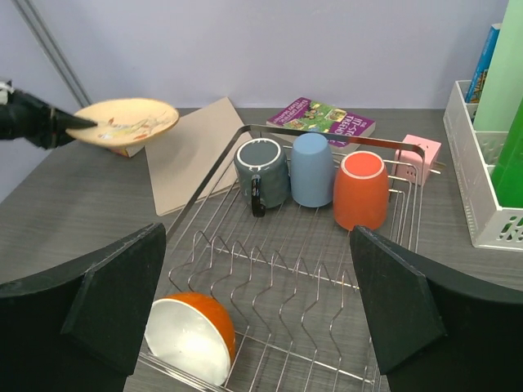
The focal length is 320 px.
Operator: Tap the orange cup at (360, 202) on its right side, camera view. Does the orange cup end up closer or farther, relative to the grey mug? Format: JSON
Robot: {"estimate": "closer"}
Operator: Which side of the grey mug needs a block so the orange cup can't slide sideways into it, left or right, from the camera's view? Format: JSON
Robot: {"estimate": "right"}
